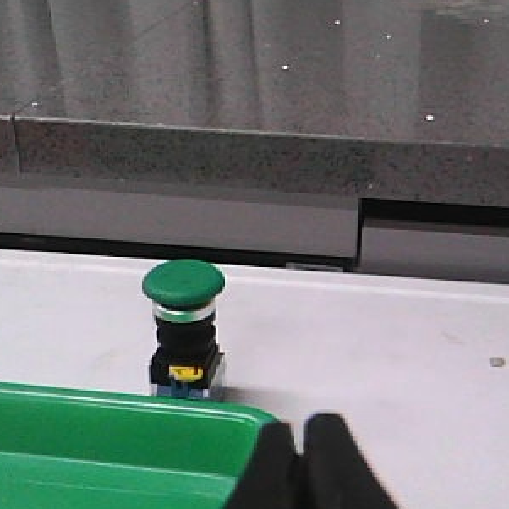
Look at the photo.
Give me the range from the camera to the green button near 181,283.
0.387 meters

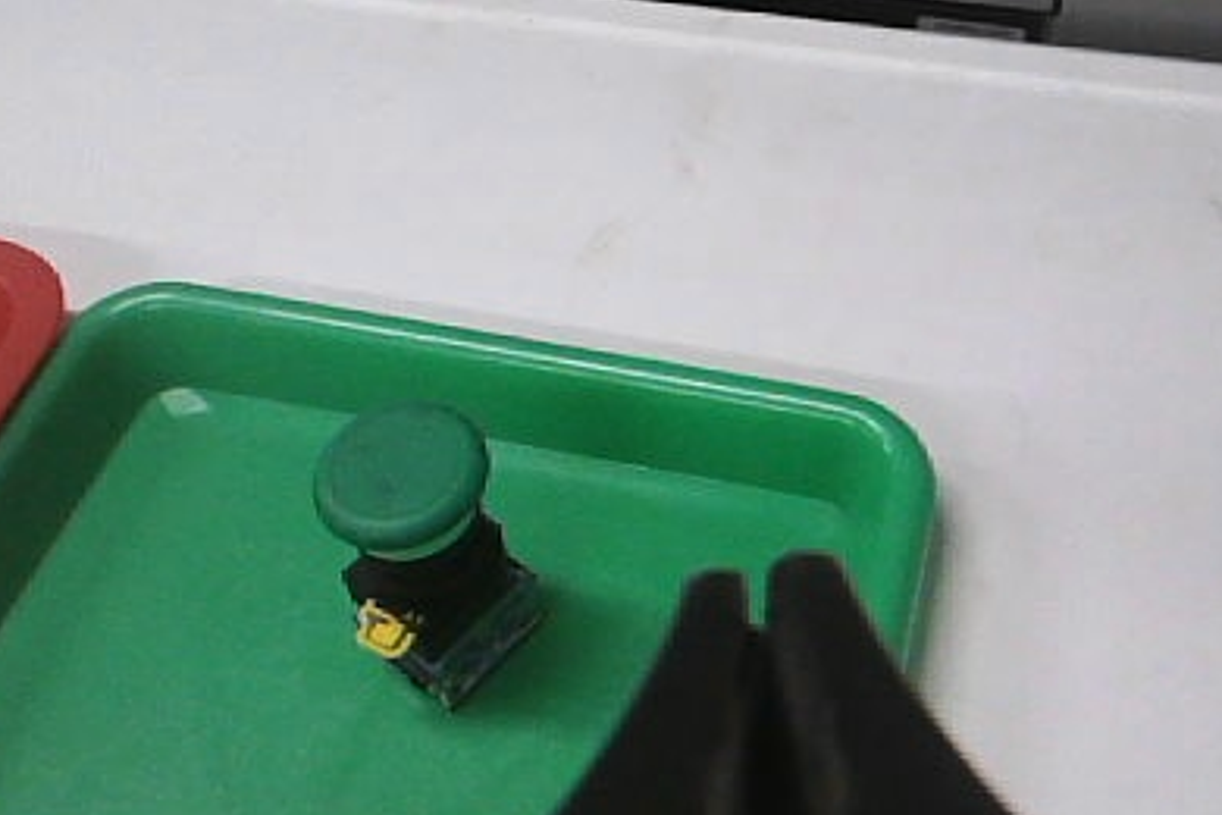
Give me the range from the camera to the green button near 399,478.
0.339 meters

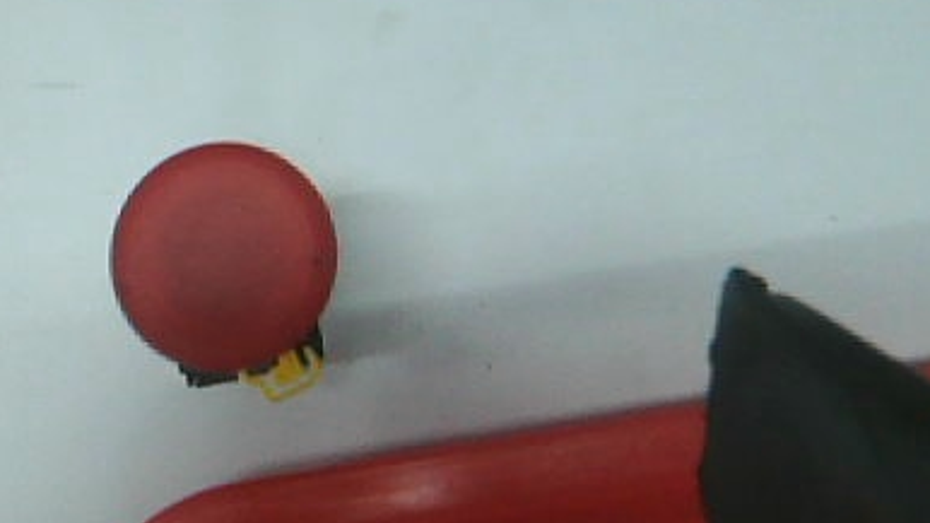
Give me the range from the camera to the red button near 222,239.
0.205 meters

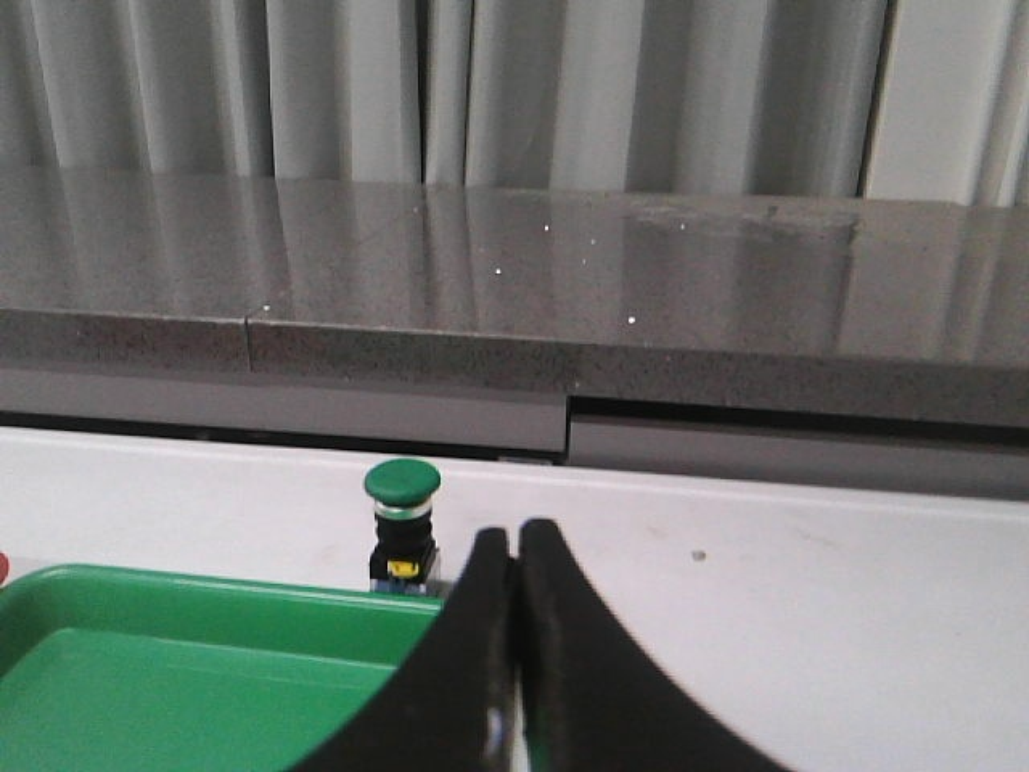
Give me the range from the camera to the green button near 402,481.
0.391 meters

